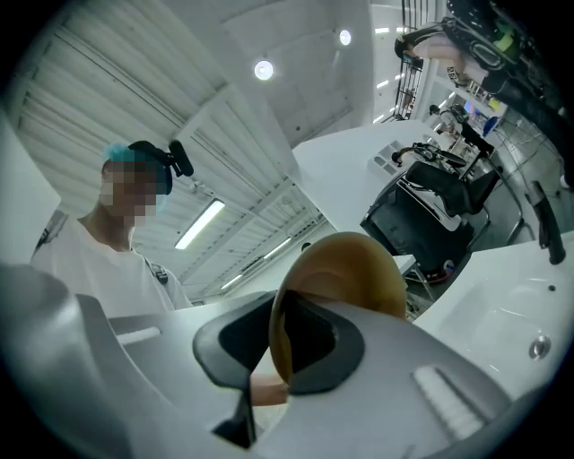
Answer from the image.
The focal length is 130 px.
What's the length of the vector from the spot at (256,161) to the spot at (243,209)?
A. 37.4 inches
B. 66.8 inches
A
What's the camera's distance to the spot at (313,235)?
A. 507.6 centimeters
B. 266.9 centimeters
A
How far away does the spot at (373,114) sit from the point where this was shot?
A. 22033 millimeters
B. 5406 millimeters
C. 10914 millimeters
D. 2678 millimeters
B
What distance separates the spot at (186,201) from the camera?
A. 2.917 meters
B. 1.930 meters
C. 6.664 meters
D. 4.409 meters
B
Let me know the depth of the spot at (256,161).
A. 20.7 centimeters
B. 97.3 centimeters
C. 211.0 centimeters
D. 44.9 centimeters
C
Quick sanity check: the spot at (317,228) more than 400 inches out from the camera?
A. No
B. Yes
A
